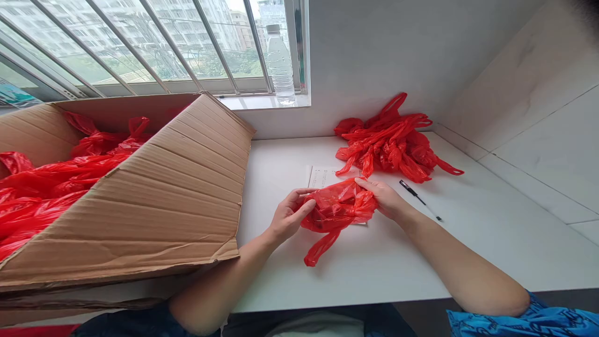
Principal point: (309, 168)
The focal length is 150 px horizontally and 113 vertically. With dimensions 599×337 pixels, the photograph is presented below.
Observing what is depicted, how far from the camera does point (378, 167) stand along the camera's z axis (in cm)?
44.3

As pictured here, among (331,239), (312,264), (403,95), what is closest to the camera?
(312,264)

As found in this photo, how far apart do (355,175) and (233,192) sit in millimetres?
333

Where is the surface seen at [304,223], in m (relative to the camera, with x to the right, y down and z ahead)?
(-0.009, 0.145, 0.292)

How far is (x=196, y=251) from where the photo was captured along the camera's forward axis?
0.202 meters

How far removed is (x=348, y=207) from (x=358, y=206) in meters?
0.018

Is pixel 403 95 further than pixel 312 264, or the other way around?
pixel 403 95

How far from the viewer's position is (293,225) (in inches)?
10.01

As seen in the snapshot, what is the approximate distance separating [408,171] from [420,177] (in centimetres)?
3.4

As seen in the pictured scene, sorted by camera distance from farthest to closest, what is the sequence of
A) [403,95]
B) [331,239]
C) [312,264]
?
[403,95]
[331,239]
[312,264]

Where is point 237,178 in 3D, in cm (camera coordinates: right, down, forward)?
(-17.1, 3.4, 35.2)

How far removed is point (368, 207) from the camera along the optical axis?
27.0 cm

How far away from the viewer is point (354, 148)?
1.455 feet

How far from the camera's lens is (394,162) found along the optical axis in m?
0.410

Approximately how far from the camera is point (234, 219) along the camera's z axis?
0.285 metres

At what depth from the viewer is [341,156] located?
0.474 m

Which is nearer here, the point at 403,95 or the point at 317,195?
the point at 317,195

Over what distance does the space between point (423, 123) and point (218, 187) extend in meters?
0.697

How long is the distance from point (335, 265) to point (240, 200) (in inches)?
10.08

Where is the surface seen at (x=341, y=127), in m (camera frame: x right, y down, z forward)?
(0.121, -0.200, 0.547)

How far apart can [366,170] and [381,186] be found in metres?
0.097

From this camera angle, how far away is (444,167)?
1.354ft

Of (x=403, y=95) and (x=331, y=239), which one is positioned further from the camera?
(x=403, y=95)
